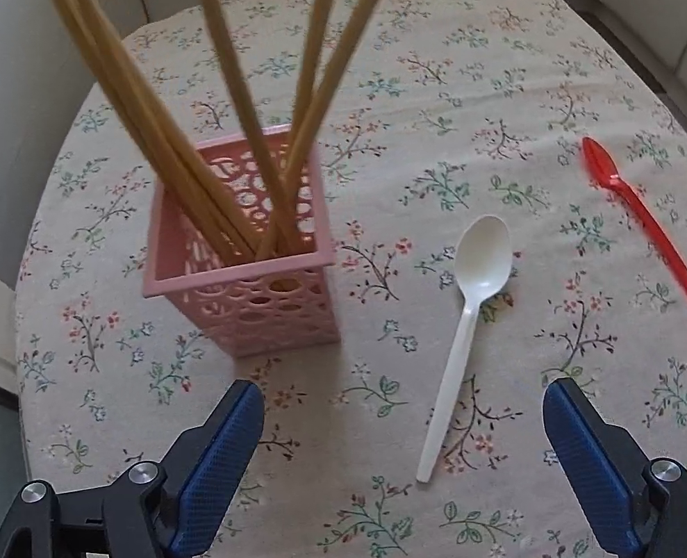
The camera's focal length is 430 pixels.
The distance between the lens and the spot at <533, 296> is 25.1 cm.
Of the spot at <613, 179> and the spot at <654, 552>, the more remote from the camera is the spot at <613, 179>.
Seen from the camera, the spot at <681, 225> lies at a depth of 26.2 cm.
